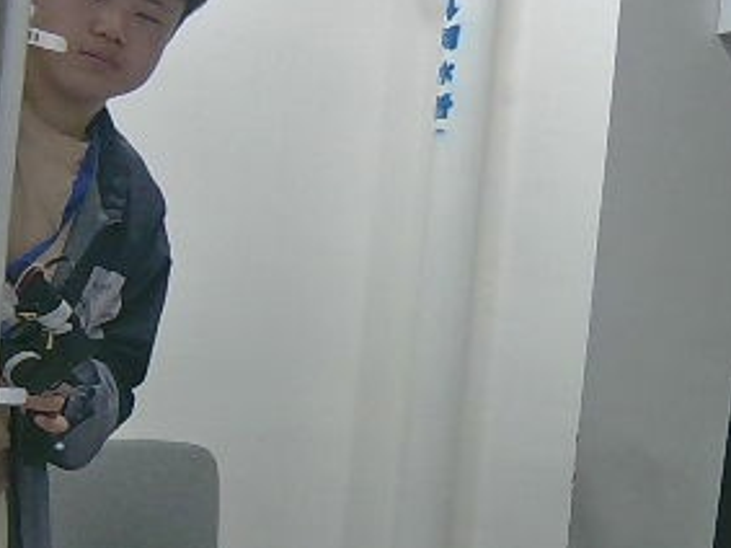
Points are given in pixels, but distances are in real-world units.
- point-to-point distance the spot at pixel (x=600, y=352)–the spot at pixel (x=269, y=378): 2.7 feet
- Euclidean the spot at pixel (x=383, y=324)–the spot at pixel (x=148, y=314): 4.2 feet
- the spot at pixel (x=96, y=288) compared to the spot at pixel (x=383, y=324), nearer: the spot at pixel (x=96, y=288)
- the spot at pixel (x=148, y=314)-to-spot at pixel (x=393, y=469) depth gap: 3.7 feet
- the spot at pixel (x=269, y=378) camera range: 9.4 feet
